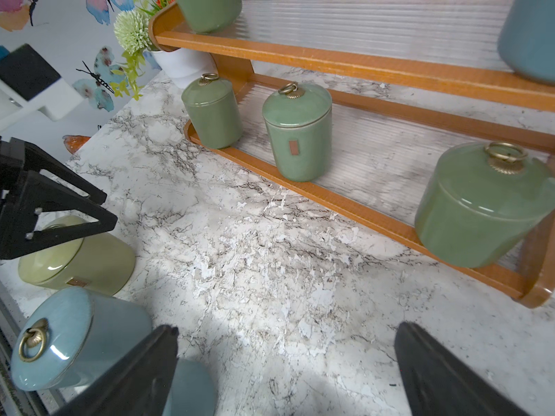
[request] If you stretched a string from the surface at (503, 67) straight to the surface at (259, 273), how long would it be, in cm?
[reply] It comes to 26.7 cm.
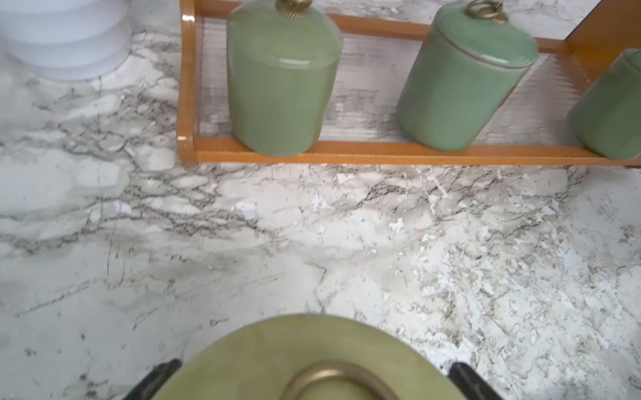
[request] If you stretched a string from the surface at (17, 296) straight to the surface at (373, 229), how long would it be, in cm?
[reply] It comes to 24.0 cm.
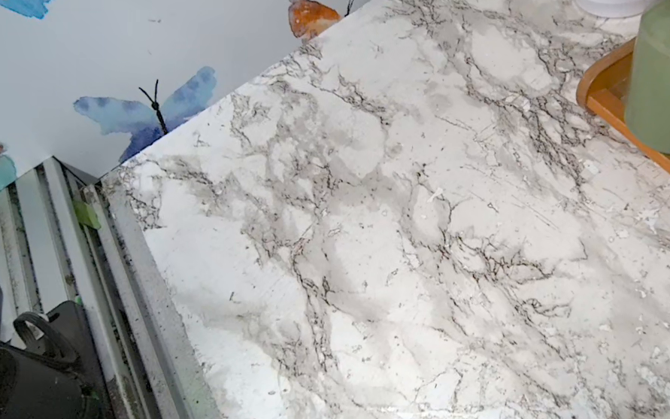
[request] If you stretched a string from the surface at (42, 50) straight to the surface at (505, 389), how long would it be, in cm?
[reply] It comes to 52.4 cm.
